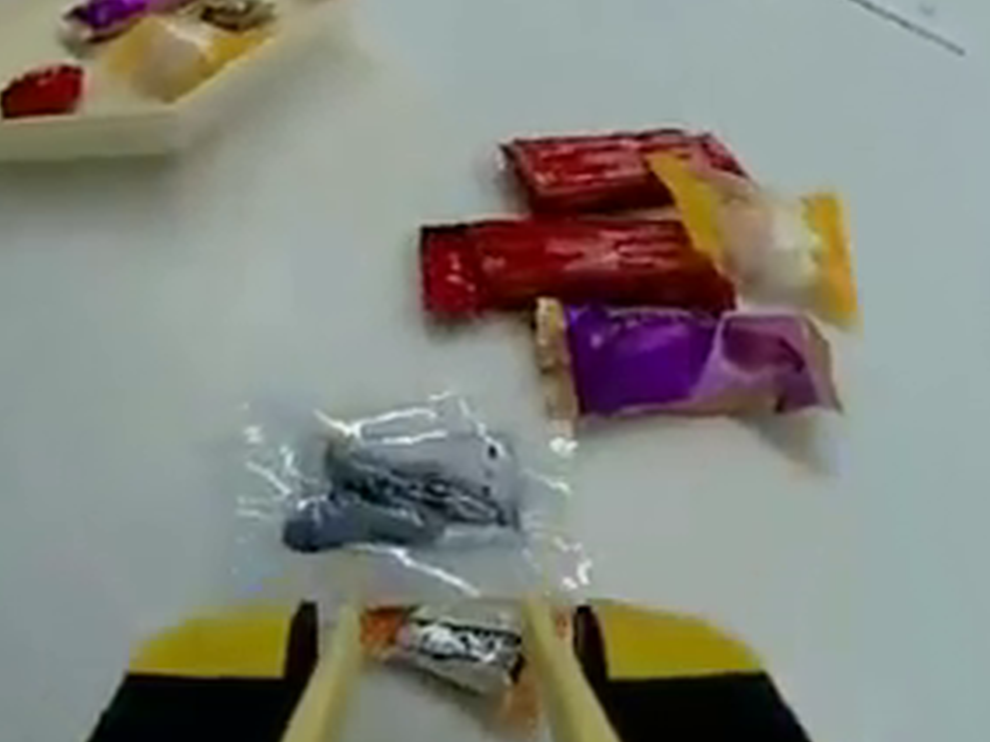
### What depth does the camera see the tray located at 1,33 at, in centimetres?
roughly 31.6 centimetres

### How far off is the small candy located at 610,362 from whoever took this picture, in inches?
roughly 7.3 inches

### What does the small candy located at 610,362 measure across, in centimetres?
roughly 2.6 centimetres

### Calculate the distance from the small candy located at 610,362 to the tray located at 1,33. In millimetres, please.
roughly 340 millimetres

